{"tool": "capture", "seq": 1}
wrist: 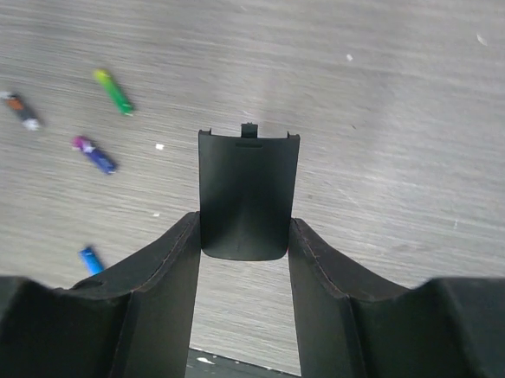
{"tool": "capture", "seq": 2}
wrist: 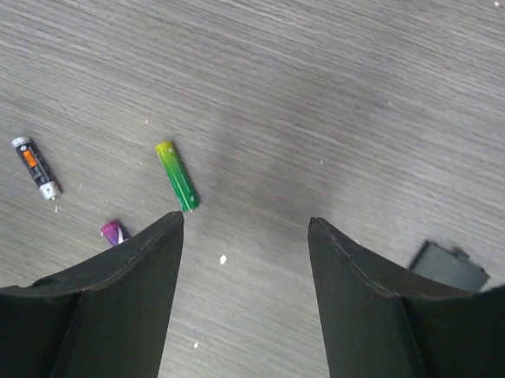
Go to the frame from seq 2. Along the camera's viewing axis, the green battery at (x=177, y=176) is twenty centimetres out.
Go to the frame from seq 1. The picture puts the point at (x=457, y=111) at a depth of twenty-six centimetres.
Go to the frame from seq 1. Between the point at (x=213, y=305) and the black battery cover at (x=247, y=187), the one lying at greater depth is the point at (x=213, y=305).
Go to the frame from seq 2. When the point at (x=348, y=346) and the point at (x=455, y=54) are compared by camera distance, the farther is the point at (x=455, y=54).
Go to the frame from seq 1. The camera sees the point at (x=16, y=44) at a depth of twenty-nine centimetres.
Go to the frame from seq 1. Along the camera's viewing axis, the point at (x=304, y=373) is eleven centimetres out.
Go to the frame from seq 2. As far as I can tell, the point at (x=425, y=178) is nineteen centimetres from the camera.
